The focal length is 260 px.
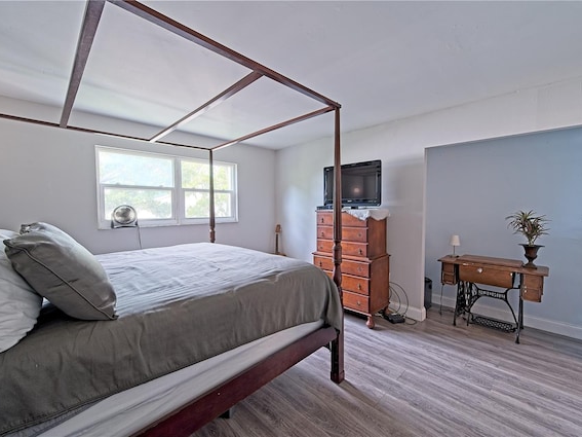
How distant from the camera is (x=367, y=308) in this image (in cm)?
292

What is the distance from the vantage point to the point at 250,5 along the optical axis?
141 cm

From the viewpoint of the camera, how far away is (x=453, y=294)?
3487 millimetres

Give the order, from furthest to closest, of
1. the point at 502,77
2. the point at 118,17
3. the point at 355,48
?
the point at 502,77 → the point at 355,48 → the point at 118,17

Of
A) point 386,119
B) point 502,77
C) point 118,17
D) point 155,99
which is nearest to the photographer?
point 118,17

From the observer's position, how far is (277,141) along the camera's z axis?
4235mm

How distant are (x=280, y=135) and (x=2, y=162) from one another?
3.03 metres

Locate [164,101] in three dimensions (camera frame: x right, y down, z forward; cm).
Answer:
(-127, -117, 263)

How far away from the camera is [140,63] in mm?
1953

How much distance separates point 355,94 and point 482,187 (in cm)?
206

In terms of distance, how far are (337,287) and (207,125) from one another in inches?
106

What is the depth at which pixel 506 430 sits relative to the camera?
155cm

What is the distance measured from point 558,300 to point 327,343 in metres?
2.65

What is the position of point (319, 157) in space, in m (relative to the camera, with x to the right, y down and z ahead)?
(0.45, -0.95, 4.11)

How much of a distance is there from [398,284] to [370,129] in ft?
6.75

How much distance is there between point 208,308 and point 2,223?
8.82ft

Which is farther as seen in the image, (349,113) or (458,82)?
(349,113)

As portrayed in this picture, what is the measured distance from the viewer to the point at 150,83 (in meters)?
2.27

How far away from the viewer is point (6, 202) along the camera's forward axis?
2521 millimetres

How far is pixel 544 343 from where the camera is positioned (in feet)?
8.24

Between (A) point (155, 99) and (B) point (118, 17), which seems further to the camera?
(A) point (155, 99)

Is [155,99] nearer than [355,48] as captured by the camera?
No

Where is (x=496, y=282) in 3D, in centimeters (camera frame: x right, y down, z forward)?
(209, 65, 268)
